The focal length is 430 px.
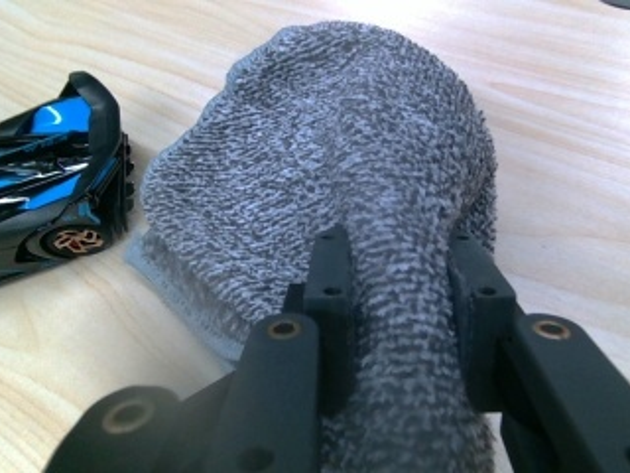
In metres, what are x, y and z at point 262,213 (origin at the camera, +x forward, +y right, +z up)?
(0.125, -0.015, 0.006)

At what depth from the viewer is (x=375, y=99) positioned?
5.09 inches

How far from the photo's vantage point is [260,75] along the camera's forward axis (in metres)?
0.159

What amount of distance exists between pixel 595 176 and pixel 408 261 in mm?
115

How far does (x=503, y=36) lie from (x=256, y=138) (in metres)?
0.132

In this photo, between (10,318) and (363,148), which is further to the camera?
(10,318)

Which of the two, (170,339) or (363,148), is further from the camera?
(170,339)

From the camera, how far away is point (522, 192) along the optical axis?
0.157 meters

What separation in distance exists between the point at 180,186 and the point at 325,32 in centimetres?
8.0

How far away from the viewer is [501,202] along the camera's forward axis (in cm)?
15.7

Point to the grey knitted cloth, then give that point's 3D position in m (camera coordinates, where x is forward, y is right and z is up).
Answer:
(331, 148), at (0.124, 0.005, 0.025)

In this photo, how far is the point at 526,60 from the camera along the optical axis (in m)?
0.184

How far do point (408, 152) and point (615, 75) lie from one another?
13.2 cm

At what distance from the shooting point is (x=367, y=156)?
109 millimetres

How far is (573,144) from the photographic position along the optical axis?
16.1 cm

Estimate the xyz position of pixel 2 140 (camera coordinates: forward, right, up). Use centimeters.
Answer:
(18.3, -12.5, 3.9)

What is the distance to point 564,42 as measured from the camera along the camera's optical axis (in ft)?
0.605

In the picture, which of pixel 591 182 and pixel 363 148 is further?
pixel 591 182
